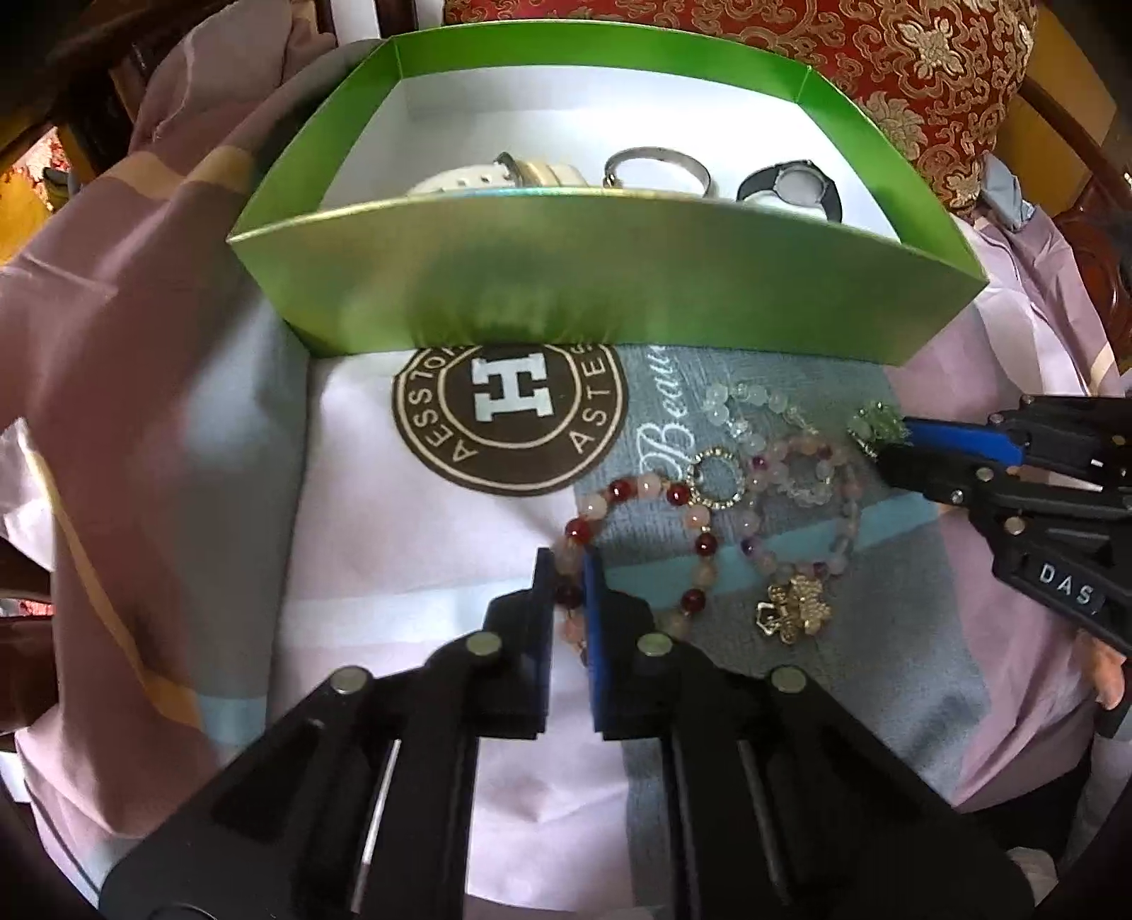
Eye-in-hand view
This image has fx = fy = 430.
(1) After turning the printed photo 360 degrees, which side of the round badge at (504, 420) is the black watch on, right or left?
Solution: Right
(2) Would nudging the black watch leftward in the camera's view give it more room from the round badge?
Solution: No
